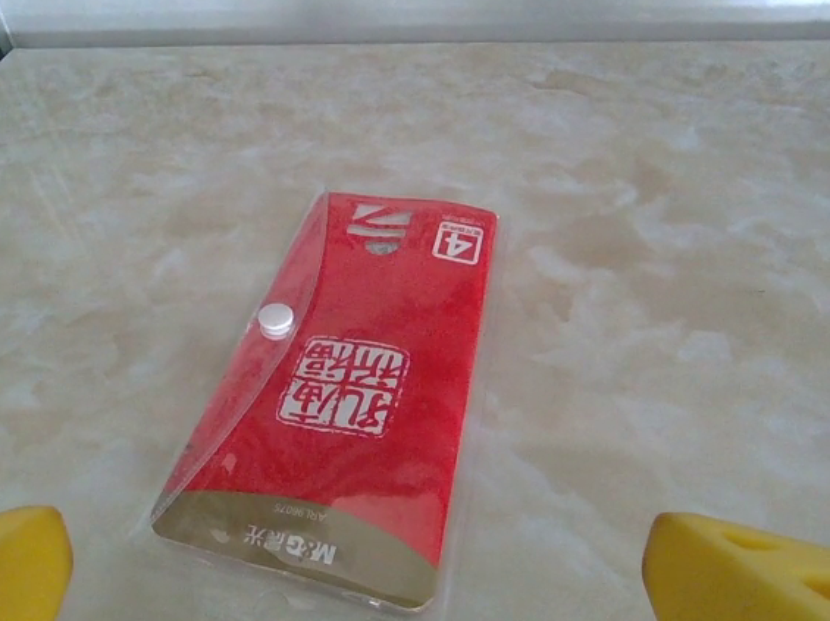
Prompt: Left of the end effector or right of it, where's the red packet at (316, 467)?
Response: Going by the photo, left.

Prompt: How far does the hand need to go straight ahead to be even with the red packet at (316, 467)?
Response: Approx. 6.2 centimetres.

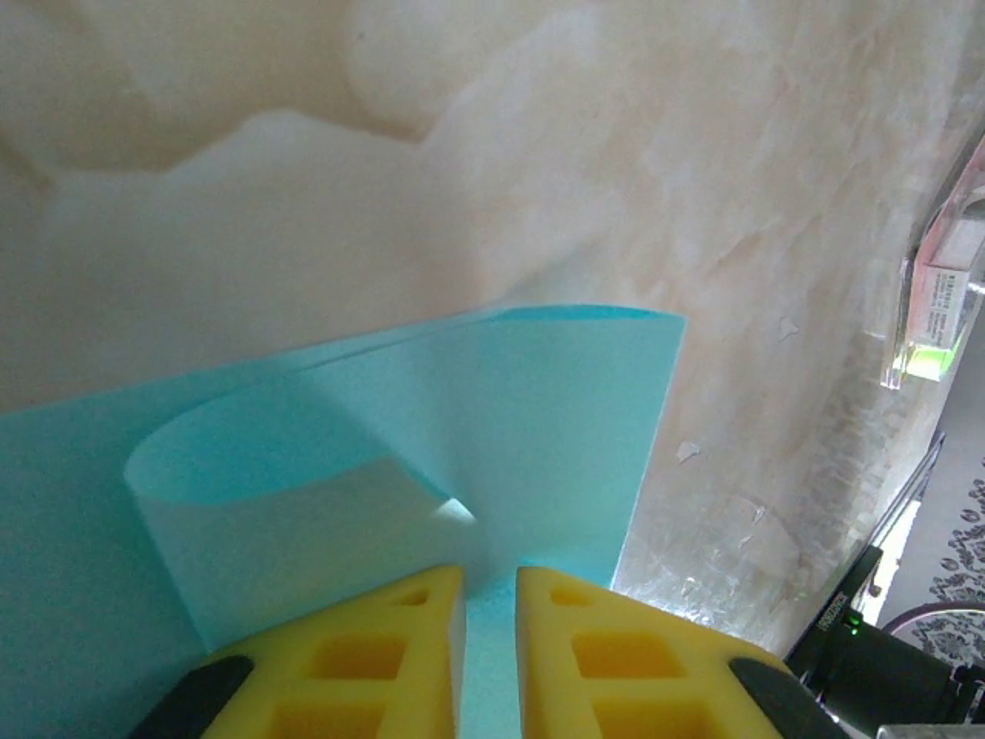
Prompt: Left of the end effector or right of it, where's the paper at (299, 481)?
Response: Going by the photo, left.

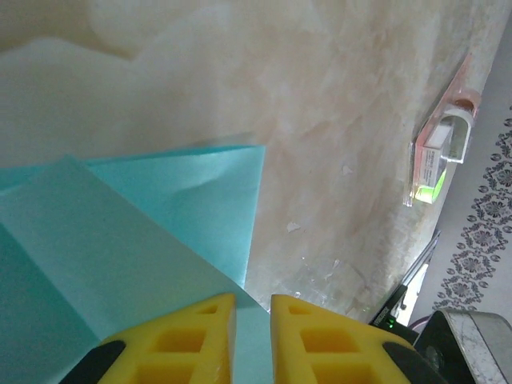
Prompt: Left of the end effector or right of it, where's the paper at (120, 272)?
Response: Going by the photo, left.

